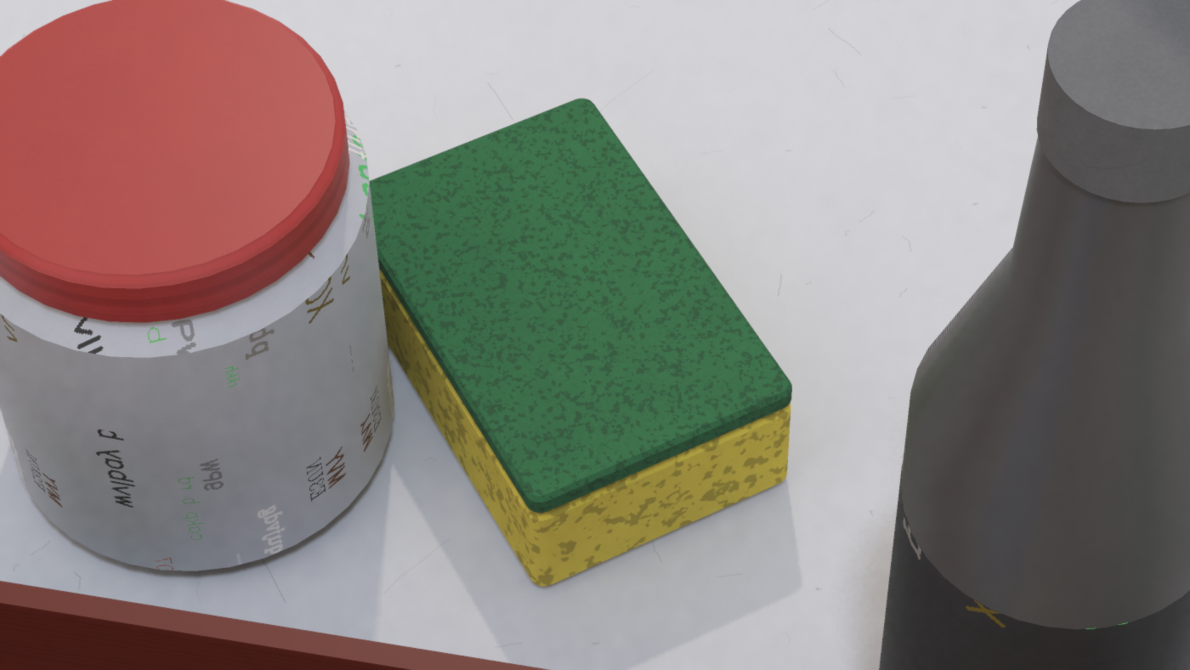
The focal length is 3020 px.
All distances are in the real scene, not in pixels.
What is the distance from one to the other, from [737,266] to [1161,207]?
0.272m

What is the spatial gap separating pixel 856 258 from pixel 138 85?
19.3 cm

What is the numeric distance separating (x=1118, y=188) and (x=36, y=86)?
262mm

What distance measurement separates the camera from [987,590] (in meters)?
0.535

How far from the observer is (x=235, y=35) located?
0.642 metres

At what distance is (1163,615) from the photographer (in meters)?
0.540

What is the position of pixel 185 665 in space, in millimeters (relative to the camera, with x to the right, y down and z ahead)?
(-81, 65, 595)

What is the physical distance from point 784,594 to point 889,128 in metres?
0.143

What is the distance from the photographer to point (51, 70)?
2.089ft

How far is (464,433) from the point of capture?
2.241ft

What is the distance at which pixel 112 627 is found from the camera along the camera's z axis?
589 mm

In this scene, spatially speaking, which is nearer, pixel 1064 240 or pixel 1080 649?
pixel 1064 240

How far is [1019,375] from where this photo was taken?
50.5cm

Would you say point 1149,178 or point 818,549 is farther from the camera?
point 818,549

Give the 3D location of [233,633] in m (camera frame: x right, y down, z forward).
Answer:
(-0.070, 0.058, 0.585)

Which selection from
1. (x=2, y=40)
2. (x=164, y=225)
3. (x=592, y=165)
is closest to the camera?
(x=164, y=225)

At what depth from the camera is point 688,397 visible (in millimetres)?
667
